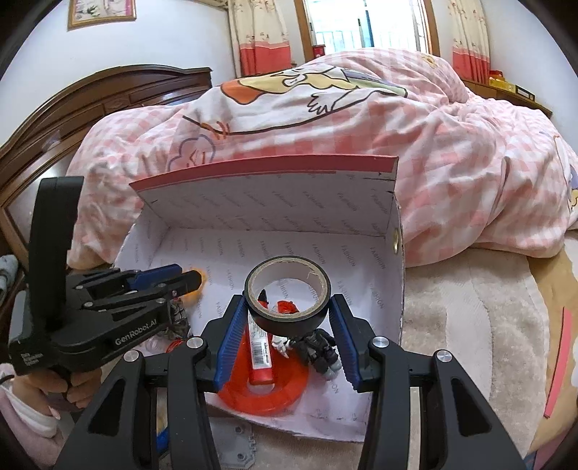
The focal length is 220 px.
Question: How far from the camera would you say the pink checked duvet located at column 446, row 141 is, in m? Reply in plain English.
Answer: The distance from the camera to the pink checked duvet located at column 446, row 141 is 0.15 m.

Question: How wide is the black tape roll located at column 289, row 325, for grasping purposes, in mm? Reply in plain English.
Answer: The black tape roll located at column 289, row 325 is approximately 44 mm in width.

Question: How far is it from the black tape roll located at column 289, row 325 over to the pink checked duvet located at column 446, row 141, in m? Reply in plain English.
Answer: distance from the black tape roll located at column 289, row 325 to the pink checked duvet located at column 446, row 141 is roughly 0.21 m

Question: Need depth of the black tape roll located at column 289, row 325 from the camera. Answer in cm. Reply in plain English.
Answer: The estimated depth of the black tape roll located at column 289, row 325 from the camera is 10 cm.

